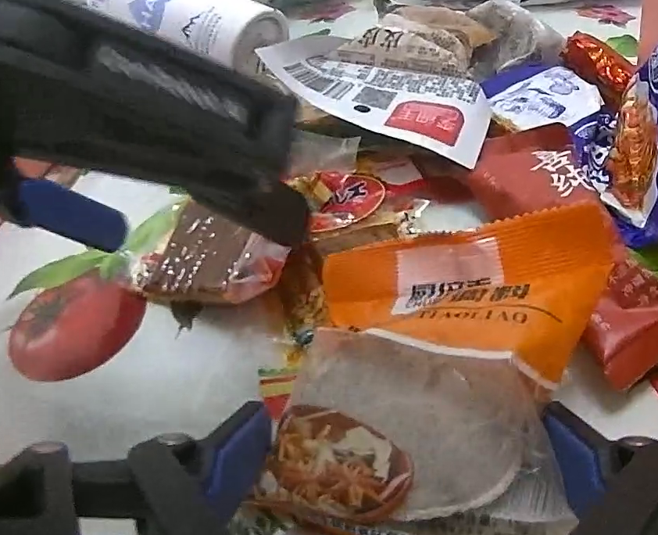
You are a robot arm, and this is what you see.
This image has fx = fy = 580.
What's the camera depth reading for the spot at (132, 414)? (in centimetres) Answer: approx. 19.5 cm
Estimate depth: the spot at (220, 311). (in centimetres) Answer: approx. 22.8 cm
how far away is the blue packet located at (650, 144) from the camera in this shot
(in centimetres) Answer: approx. 23.0 cm
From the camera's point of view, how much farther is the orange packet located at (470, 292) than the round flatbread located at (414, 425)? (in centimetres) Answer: approx. 2.3 cm
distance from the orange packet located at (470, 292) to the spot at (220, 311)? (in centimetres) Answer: approx. 11.5 cm
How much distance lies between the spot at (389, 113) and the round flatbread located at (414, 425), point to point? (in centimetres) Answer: approx. 17.8 cm
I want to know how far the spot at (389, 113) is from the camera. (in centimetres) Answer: approx. 26.5 cm
